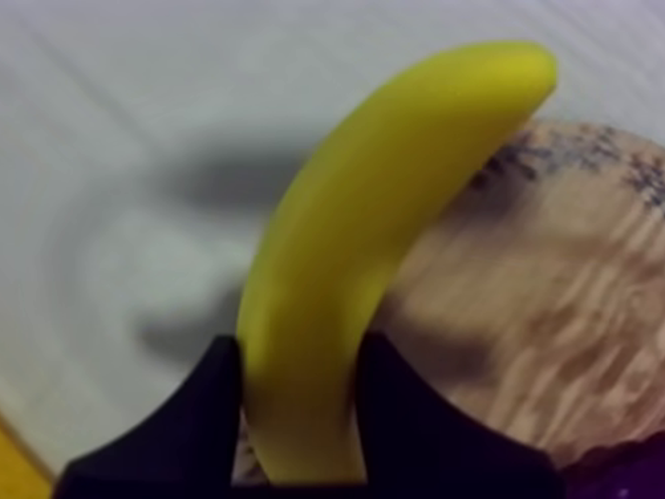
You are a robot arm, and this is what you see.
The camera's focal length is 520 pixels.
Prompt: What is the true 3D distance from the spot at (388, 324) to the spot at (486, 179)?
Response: Measured point to point, the spot at (388, 324) and the spot at (486, 179) are 83 millimeters apart.

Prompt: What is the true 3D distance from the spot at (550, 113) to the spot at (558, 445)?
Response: Measured point to point, the spot at (550, 113) and the spot at (558, 445) are 169 millimeters apart.

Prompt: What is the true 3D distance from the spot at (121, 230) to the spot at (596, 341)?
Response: Measured point to point, the spot at (121, 230) and the spot at (596, 341) are 258 millimeters apart.

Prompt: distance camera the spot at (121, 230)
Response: In this image, the depth of the spot at (121, 230) is roughly 264 millimeters.

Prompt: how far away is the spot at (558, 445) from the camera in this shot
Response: The distance between the lens and the spot at (558, 445) is 241 millimeters.

